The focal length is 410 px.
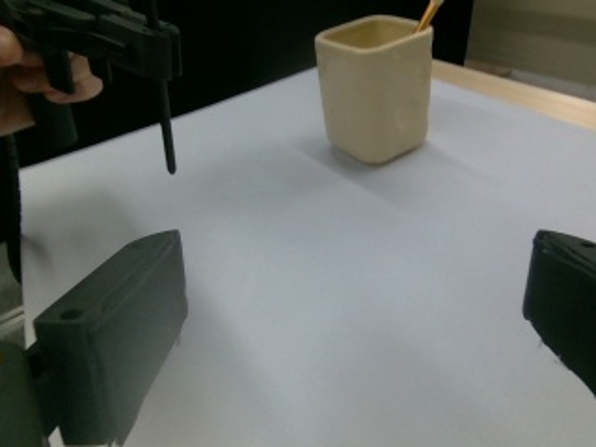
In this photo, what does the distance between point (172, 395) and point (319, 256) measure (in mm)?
133

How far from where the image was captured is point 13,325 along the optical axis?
1.26 metres

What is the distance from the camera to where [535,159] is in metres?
0.35

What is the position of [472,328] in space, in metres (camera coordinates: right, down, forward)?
(0.103, 0.062, 0.233)

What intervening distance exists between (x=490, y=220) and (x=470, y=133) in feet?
0.45

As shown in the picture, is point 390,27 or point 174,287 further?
point 390,27

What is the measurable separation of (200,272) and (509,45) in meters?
1.47

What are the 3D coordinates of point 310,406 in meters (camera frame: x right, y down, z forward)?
(0.007, 0.098, 0.215)

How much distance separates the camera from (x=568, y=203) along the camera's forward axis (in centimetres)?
29.7

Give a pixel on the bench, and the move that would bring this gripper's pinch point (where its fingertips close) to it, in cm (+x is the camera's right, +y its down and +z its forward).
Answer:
(315,280), offset (-0.2, 3.4, 17.2)

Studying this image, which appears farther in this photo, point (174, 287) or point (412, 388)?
point (412, 388)

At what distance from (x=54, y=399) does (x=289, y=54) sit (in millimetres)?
994

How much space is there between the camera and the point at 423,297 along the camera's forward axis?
0.26 m

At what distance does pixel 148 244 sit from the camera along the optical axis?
0.278 feet

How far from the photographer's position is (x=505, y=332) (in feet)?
0.74

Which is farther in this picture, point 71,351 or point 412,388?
point 412,388

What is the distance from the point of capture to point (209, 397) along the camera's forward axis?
0.756 ft

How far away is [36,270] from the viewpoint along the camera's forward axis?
345mm
